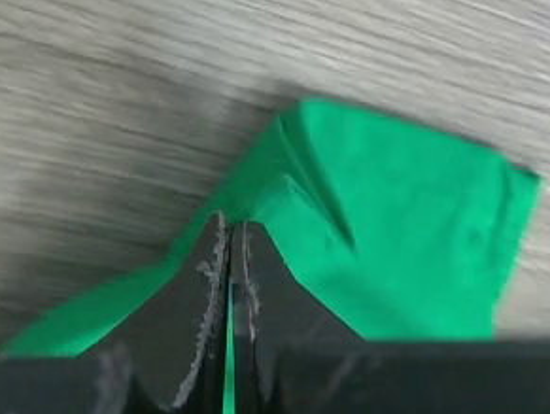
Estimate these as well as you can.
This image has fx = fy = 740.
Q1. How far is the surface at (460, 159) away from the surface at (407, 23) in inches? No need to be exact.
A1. 2

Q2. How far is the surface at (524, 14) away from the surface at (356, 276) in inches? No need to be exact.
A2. 4

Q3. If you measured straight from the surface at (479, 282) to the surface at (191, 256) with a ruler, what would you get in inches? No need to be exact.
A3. 6

